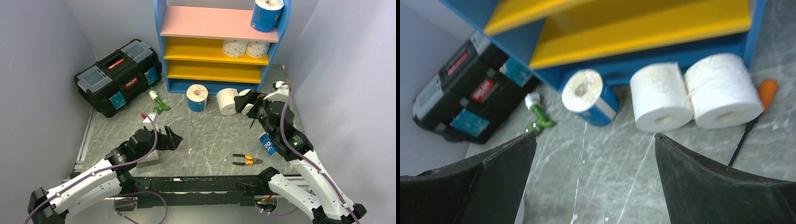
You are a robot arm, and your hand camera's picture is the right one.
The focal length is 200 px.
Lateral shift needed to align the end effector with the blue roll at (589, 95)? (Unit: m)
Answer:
Left 0.023 metres.
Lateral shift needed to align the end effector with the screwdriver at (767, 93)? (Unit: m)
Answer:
Right 0.310 metres.
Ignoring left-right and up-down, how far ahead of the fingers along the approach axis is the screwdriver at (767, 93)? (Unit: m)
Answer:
Approx. 0.181 metres.
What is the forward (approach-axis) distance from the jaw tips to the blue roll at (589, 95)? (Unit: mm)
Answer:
Approx. 234 millimetres.
